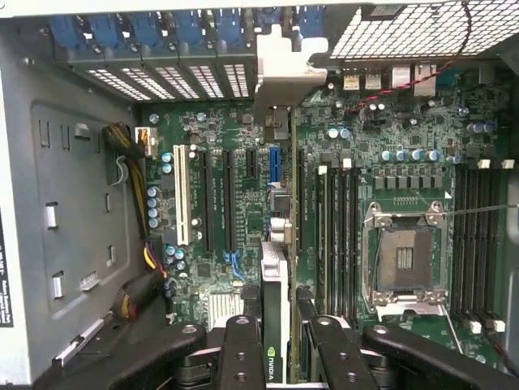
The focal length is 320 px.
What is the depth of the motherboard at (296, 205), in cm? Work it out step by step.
True size ≈ 31.6 cm
Endpoints: (148, 195), (503, 219)
Size in the image = √((503 - 148)² + (219 - 195)²) = 356 px
Distance = focal length · true size / size in the image = 320 · 31.6 / 356 = 28.4 cm
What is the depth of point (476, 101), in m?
0.276
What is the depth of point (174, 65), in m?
0.182
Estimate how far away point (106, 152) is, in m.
0.229
